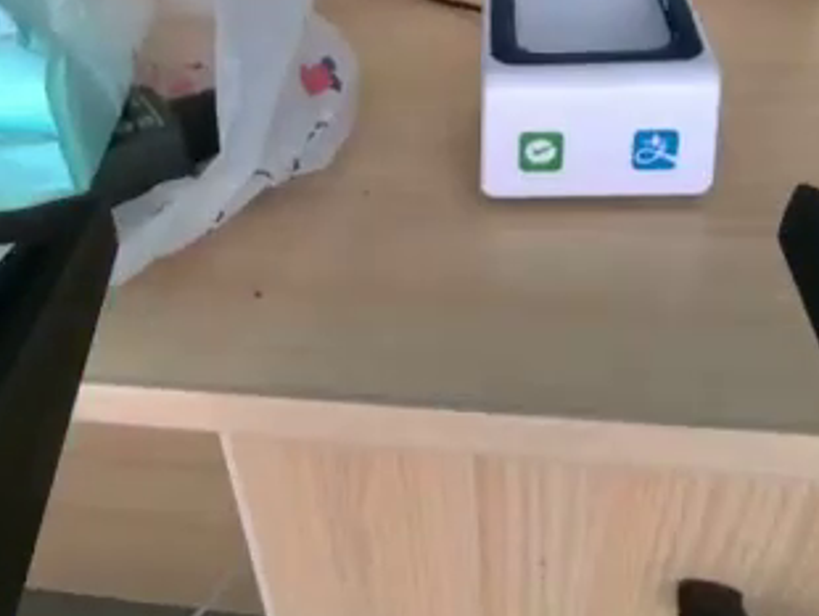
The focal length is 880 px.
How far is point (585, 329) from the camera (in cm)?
31.6
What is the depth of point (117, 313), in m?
0.34
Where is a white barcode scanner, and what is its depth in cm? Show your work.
Location: (598, 56)
Edges: (484, 81), (719, 81)
Apparent span = 719 − 484 = 235 px
Real span ≈ 9.1 cm
Depth = focal length × real span ÷ apparent span = 880 × 9.1 ÷ 235 = 34.1 cm
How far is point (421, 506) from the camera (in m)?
0.31
